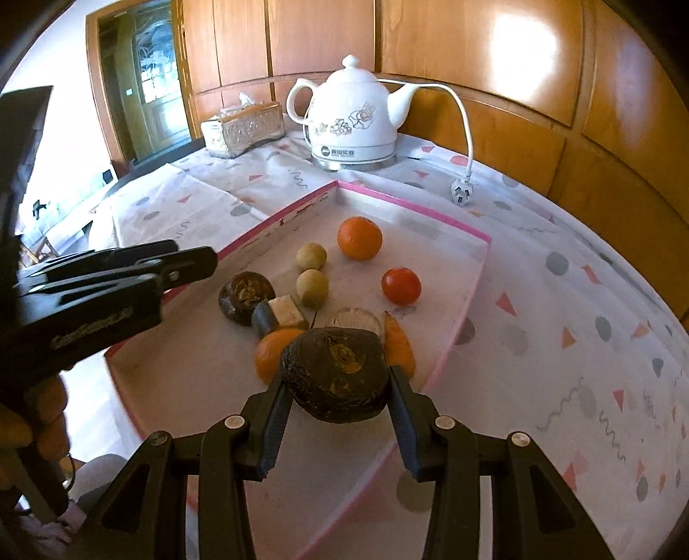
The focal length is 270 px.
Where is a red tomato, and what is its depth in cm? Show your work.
Position in the image: (401, 285)
Opposite edges: (386, 271), (415, 301)
Size in pixels = √((415 − 386)² + (301 − 271)²) = 42 px
Actual size ≈ 3.1 cm
Distance = focal length × actual size ÷ size in pixels = 270 × 3.1 ÷ 42 = 19.9 cm
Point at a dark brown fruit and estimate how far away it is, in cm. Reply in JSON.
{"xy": [245, 297], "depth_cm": 17.9}
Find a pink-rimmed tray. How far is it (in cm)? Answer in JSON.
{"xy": [408, 207], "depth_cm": 25.8}
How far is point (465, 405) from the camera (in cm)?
15.2
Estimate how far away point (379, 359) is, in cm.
11.0
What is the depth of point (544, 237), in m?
0.28
